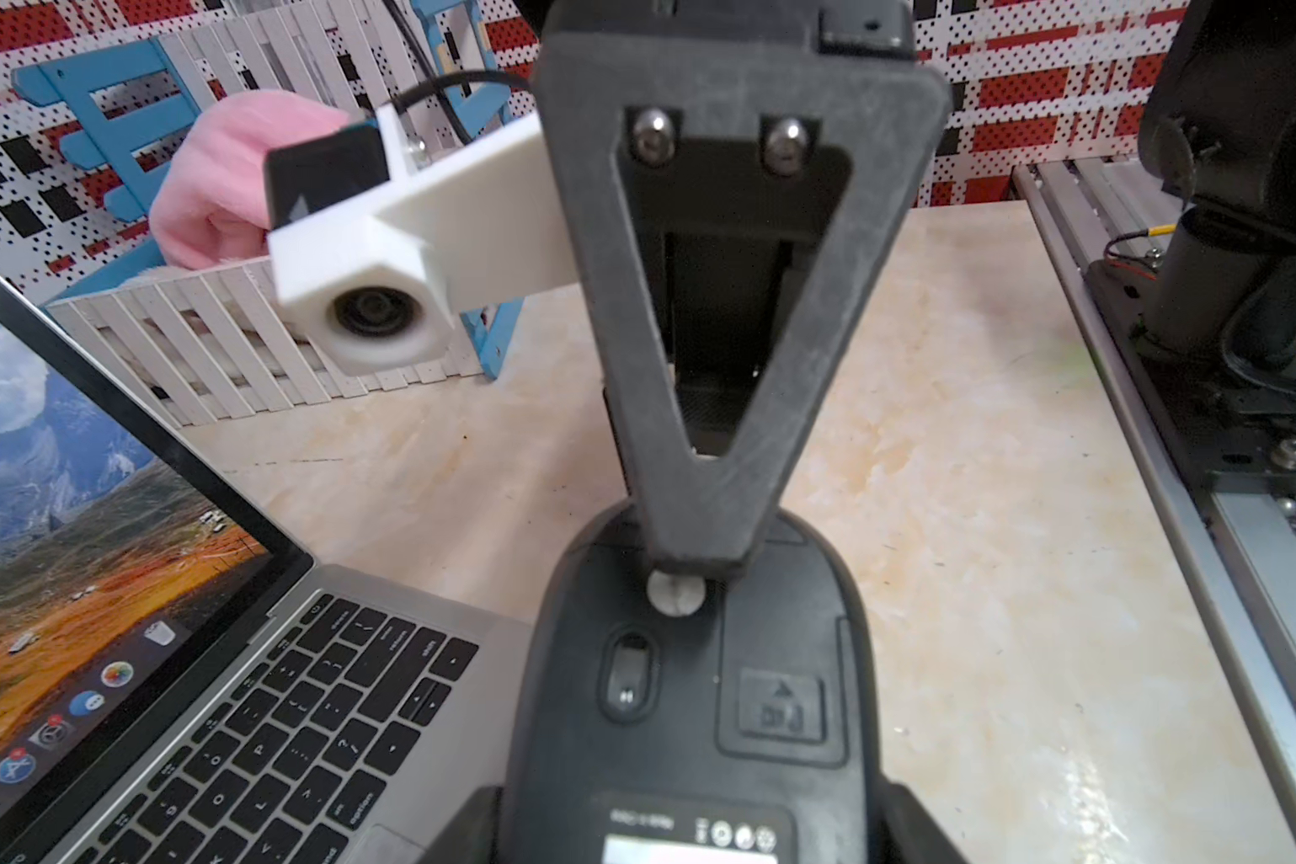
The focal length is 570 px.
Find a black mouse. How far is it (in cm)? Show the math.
Pixel: (688, 744)
Edges: (509, 760), (877, 760)
Size in the image = 877 - 509 = 368 px
Physical size ≈ 5.2 cm
Distance from the camera = focal length * physical size / size in the image = 570 * 5.2 / 368 = 8.1 cm
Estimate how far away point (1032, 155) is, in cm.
51.4
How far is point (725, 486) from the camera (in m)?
0.080
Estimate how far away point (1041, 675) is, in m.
0.204
